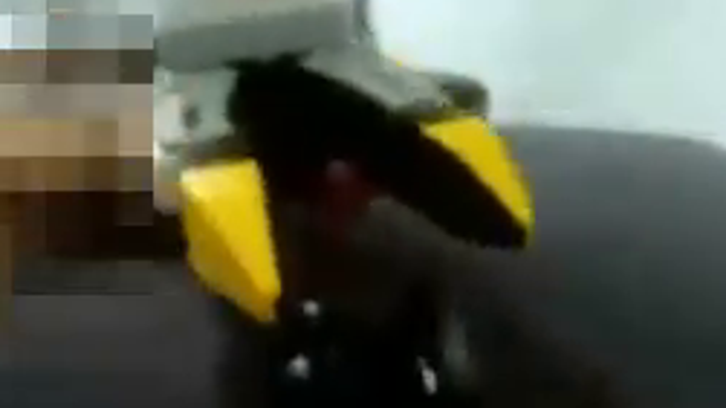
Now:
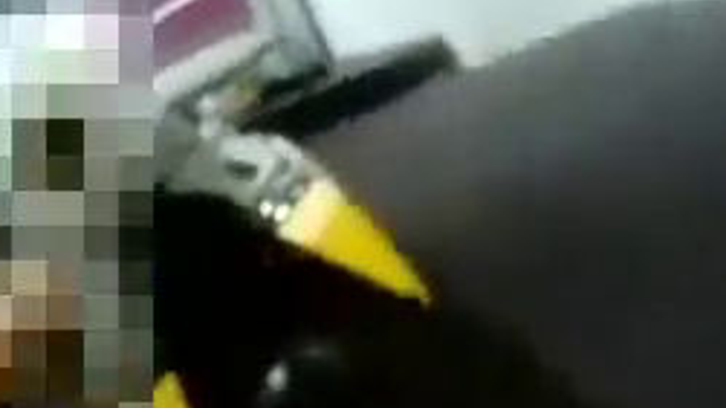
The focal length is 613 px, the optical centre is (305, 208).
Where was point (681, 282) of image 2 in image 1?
[685, 398]
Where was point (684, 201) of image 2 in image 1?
[697, 330]
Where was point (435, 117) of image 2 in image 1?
hidden
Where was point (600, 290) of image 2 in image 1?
[610, 377]
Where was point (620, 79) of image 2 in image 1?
[654, 197]
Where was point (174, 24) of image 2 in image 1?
out of view
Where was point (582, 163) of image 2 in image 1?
[608, 257]
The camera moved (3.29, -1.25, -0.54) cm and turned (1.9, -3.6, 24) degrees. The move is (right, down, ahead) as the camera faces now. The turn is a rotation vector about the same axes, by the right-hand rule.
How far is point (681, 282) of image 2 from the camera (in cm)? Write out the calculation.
Same point in image 1: (685, 398)
Lens distortion: too large to triangulate
Depth ~ 15.2 cm
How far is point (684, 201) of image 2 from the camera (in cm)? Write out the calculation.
Same point in image 1: (697, 330)
Lens distortion: too large to triangulate
Depth ~ 19.3 cm
